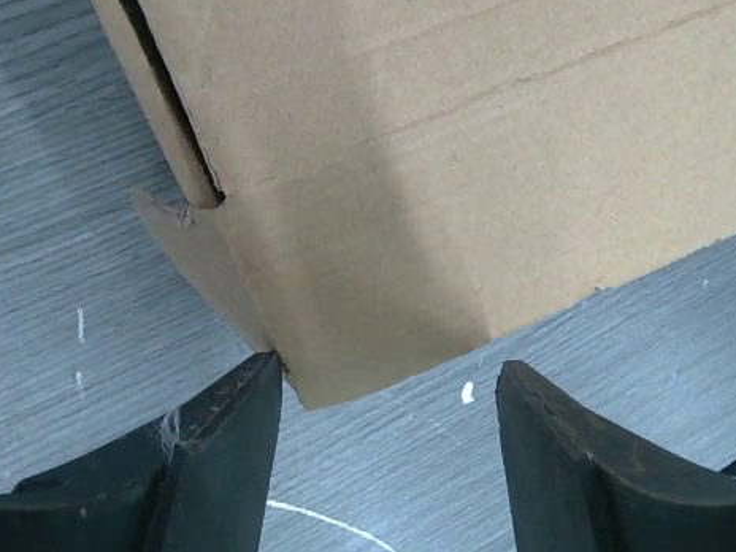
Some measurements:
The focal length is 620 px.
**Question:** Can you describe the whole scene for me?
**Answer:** A brown cardboard box sits on a grey surface with a streaky, wood-like grain and a few white marks. Two dark gripper fingers reach in from the bottom of the view, near one corner of the box. A flap sticks out on the left side of the box, and a shadow falls across its top.

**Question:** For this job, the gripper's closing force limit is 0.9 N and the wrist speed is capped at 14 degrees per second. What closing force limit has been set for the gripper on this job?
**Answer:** The gripper's closing force limit is set to 0.9 N.

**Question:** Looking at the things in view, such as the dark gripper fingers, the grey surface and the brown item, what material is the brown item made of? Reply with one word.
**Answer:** Cardboard

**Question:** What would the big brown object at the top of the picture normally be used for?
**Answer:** It would normally be used for packing, storing or shipping things.

**Question:** Looking at this photo, what's the depth of the point at [21, 473], in cm? Answer in a sentence.
**Answer:** The point at [21, 473] lies at roughly 19 centimetres from the camera.

